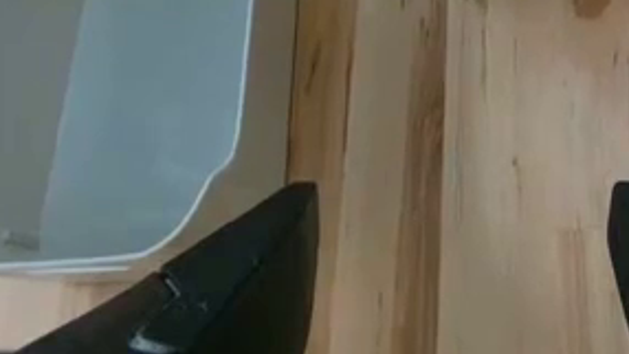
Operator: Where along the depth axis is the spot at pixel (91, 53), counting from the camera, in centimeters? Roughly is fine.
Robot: 39 centimeters
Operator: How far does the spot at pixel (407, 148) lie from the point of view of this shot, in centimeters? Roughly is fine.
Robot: 31 centimeters
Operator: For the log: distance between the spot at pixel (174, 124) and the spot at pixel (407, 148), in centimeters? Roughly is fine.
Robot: 12 centimeters
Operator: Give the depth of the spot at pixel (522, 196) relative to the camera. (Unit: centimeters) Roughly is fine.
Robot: 29 centimeters
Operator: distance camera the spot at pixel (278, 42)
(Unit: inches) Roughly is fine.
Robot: 13 inches
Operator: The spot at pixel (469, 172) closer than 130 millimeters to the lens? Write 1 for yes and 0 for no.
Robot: 0
